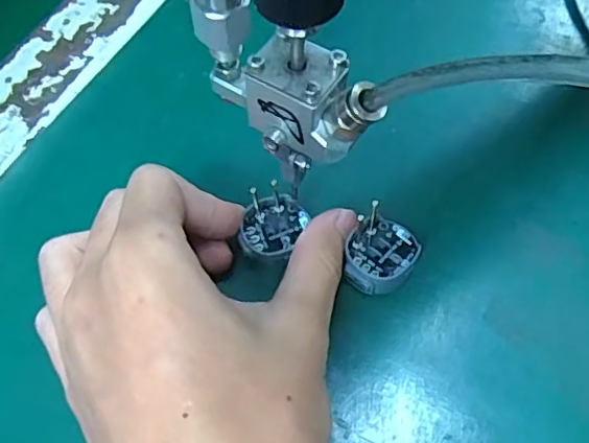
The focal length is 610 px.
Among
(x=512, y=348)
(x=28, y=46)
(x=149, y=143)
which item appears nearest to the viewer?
(x=512, y=348)

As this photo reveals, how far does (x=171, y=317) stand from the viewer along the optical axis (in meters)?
0.160

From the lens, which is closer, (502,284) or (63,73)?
(502,284)

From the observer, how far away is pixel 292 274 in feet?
0.667

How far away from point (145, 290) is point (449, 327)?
0.112m

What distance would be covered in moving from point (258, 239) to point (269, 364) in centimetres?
7.1

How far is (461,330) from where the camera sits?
0.712ft

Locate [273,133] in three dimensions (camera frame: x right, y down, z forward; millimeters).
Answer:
(-6, -26, 181)

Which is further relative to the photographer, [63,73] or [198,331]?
[63,73]

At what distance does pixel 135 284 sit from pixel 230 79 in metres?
0.070

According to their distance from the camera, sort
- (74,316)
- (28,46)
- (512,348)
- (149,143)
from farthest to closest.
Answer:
(28,46)
(149,143)
(512,348)
(74,316)

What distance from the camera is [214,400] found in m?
0.154

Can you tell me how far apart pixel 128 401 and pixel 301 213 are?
0.101 metres

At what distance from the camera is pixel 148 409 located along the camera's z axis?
0.155 m

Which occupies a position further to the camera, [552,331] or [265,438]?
[552,331]

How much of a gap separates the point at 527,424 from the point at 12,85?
26.1 cm

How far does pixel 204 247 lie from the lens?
0.221m

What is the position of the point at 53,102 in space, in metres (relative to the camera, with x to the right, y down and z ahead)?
(-0.111, -0.055, 0.279)

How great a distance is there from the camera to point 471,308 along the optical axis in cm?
22.2

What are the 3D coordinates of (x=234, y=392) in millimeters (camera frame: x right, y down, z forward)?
(-16, 44, 157)

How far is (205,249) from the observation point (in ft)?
0.728

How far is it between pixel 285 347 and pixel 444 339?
0.070 m

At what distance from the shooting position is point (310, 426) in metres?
0.163
